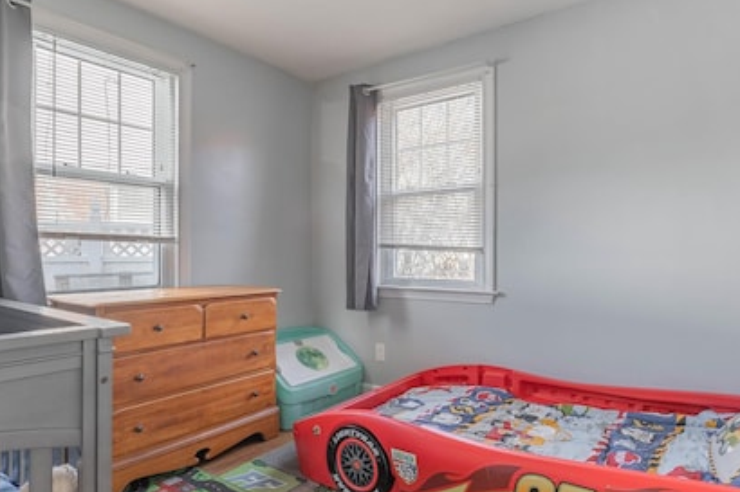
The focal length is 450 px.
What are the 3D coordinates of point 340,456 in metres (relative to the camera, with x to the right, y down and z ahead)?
(-0.13, 0.93, 1.96)

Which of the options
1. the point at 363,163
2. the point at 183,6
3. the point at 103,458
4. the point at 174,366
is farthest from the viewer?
the point at 363,163

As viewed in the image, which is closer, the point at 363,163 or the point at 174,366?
the point at 174,366

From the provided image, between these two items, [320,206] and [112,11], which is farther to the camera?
[320,206]

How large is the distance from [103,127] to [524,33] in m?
2.46

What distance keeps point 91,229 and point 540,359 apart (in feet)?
8.55

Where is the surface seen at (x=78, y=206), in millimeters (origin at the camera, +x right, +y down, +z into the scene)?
(-1523, -206, 2354)

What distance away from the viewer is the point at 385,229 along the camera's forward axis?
129 inches

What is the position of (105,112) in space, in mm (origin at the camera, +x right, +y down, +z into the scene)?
(-1449, -730, 2474)

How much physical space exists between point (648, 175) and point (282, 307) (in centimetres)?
249

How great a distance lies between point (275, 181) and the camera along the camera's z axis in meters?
3.33

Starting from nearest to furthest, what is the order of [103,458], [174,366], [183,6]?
[103,458]
[174,366]
[183,6]

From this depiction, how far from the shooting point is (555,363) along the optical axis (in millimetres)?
2580

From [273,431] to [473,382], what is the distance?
1.21 meters

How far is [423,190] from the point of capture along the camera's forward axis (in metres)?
3.10

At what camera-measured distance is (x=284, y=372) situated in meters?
2.85

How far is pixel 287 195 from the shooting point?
3439mm

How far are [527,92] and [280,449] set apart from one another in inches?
98.0

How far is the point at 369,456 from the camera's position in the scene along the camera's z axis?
73.6 inches

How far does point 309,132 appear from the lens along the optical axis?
3.62m

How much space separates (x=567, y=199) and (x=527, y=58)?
2.86ft

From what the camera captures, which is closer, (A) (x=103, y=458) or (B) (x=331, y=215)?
(A) (x=103, y=458)

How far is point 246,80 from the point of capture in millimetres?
3114
